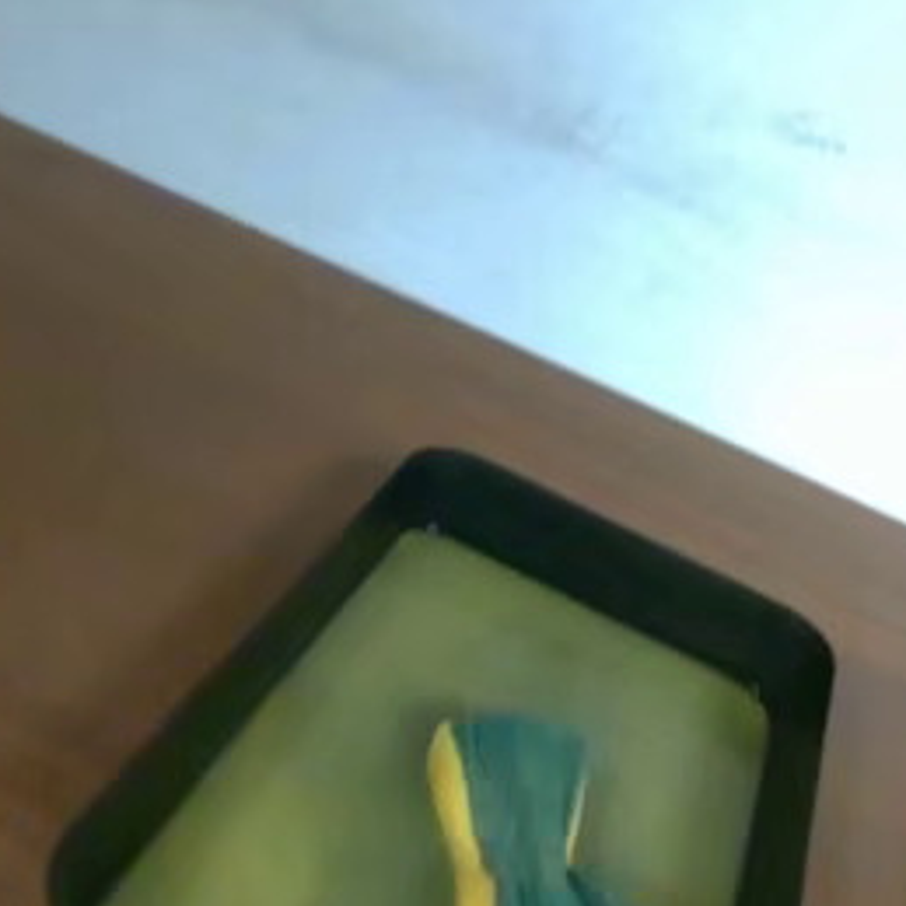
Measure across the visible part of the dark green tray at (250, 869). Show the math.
Physical size: about 21.0 cm
Edge pixels: (133, 760), (802, 855)
Size in pixels = sqrt((802 - 133)^2 + (855 - 760)^2) = 676 px
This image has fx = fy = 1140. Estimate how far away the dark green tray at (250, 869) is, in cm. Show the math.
Distance = focal length * physical size / size in pixels = 1140 * 21.0 / 676 = 35.4 cm
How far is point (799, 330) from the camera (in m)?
0.608
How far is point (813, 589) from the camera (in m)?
0.553
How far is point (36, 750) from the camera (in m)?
0.346
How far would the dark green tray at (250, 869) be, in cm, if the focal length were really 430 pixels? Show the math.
Distance = focal length * physical size / size in pixels = 430 * 21.0 / 676 = 13.4 cm
